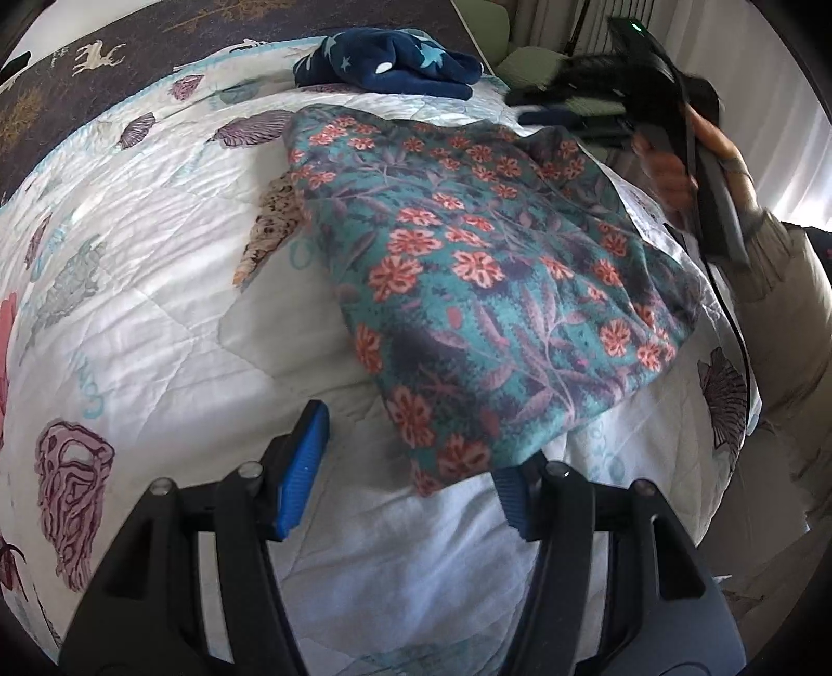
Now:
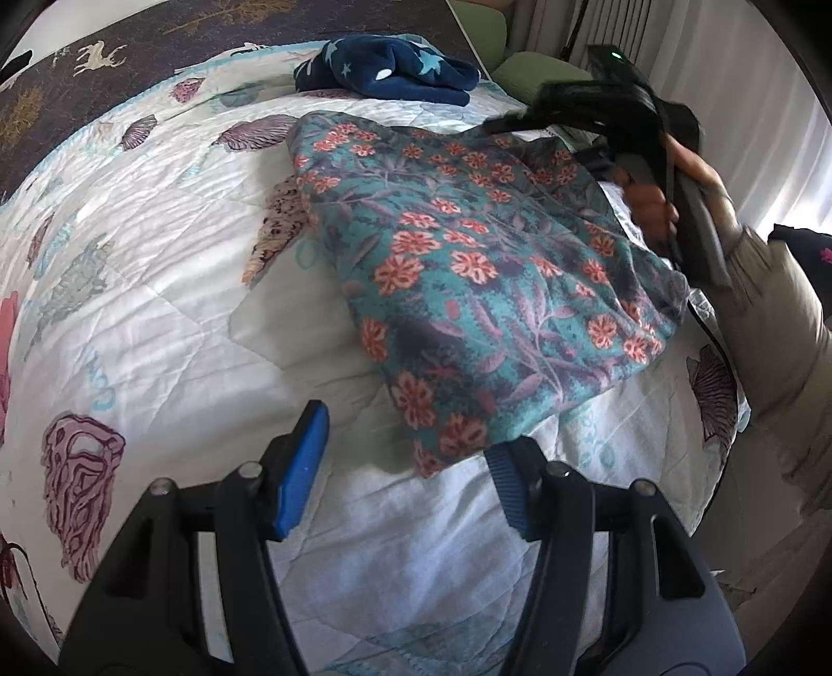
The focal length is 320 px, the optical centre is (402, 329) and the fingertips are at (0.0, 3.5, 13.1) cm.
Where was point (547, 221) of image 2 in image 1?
[556, 218]
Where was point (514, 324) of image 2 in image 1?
[521, 332]
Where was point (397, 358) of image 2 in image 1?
[392, 370]
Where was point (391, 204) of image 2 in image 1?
[389, 200]
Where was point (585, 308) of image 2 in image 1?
[598, 312]
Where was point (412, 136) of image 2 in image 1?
[413, 129]
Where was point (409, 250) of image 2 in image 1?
[407, 250]
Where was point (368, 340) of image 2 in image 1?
[362, 350]
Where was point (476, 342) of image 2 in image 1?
[479, 354]
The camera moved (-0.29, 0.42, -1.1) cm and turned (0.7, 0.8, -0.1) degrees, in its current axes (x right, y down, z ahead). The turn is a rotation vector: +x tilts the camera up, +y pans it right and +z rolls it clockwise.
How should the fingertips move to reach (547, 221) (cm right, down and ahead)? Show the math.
In image 1: (556, 218)
Lens distortion: too large to triangulate
Depth by eye ≈ 18.2 cm
Right of the camera ≈ 9.3 cm
Down from the camera ≈ -6.9 cm
From the fingertips = (right, down, depth) - fingertips = (9.3, -6.9, 18.2) - (0.0, 3.5, 13.1) = (9.3, -10.4, 5.1) cm
Between the fingers? no
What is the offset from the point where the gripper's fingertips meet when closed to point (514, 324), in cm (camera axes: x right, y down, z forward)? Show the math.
In image 1: (521, 332)
Lens distortion: small
Without the rotation = (521, 332) rotated by (-0.7, -0.8, 0.1) degrees = (516, 336)
Disparity in y = 336 - 324 = 12 px
Pixels from centre = 336 - 329 = 7 px
Depth = (focal length * move down - pixels from centre * move ahead) / disparity = (320 * 0.42 - 7 * (-1.1)) / 12 = (134.4 - (-7.7)) / 12 = 142.1 / 12 = 11.8 cm
Right of the camera ≈ 4.3 cm
Down from the camera ≈ -0.2 cm
From the fingertips = (right, down, depth) - fingertips = (4.3, -0.2, 11.8) - (0.0, 3.5, 13.1) = (4.3, -3.7, -1.3) cm
Between the fingers? no
